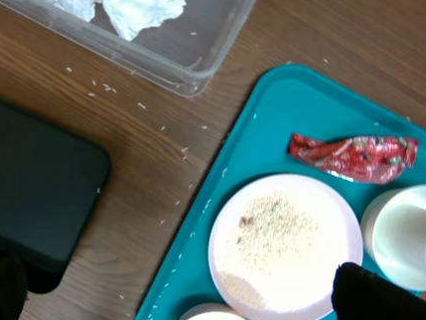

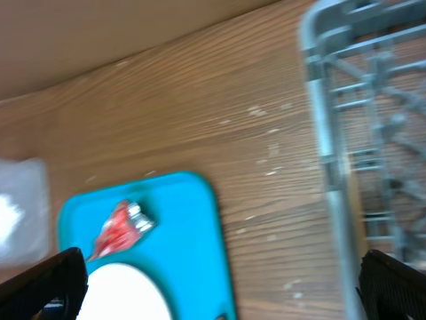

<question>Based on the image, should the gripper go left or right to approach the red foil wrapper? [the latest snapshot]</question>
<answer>Left</answer>
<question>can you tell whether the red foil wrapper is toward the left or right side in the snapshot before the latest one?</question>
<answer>Right</answer>
